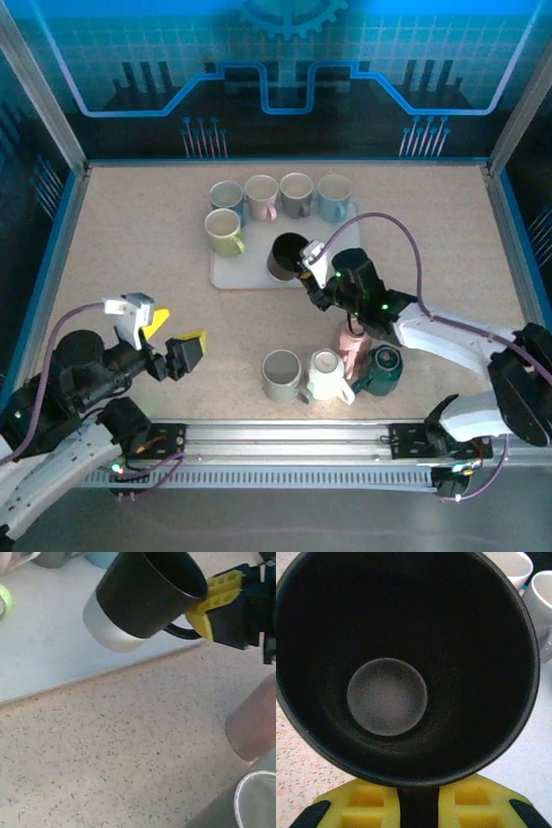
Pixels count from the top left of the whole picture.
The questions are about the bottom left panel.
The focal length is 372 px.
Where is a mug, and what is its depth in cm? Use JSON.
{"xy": [146, 592], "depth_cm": 31.2}
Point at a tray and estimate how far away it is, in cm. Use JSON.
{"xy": [41, 650], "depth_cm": 44.1}
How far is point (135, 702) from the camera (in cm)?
44.2
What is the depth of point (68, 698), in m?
0.413
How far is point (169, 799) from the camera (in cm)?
37.4
